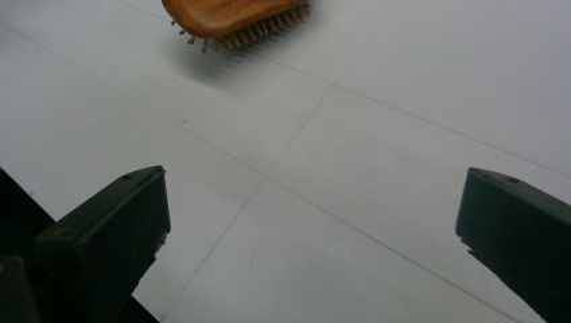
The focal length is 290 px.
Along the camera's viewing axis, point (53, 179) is 23.2 centimetres out.
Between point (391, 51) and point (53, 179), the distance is 29.1 centimetres.
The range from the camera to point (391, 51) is 23.9 centimetres.
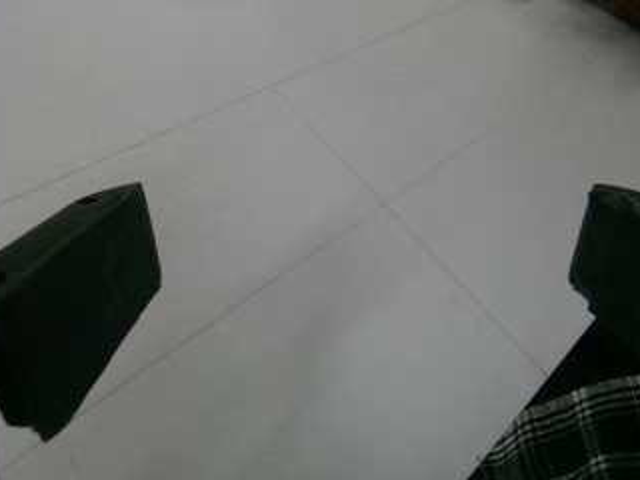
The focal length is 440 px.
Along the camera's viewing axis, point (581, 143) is 26.4 centimetres out.
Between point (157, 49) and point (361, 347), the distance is 19.2 centimetres.
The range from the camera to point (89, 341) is 7.2 centimetres.
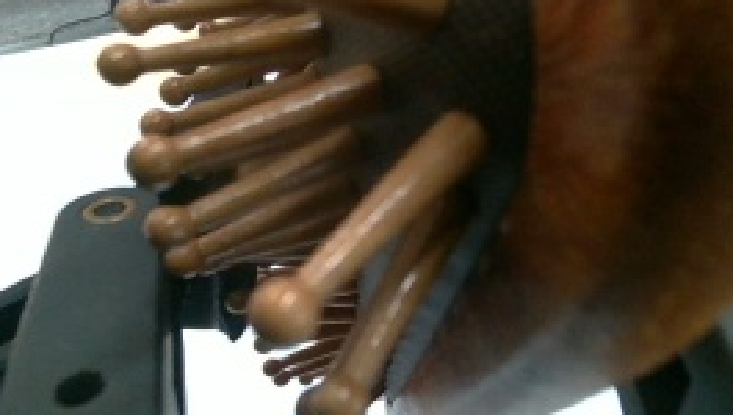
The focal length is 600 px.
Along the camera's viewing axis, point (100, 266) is 7.3 centimetres out.
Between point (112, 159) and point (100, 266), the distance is 33.8 centimetres.
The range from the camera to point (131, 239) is 7.8 centimetres.
